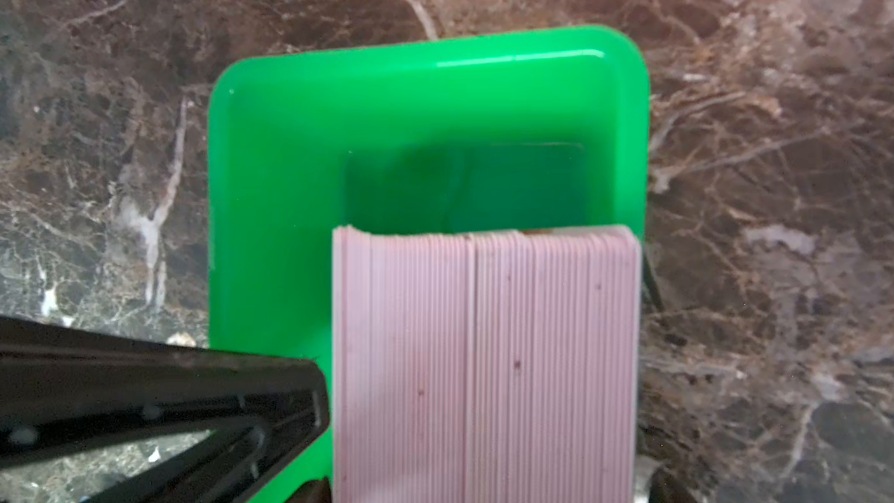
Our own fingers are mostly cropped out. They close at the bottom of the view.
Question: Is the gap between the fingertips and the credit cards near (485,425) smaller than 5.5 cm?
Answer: Yes.

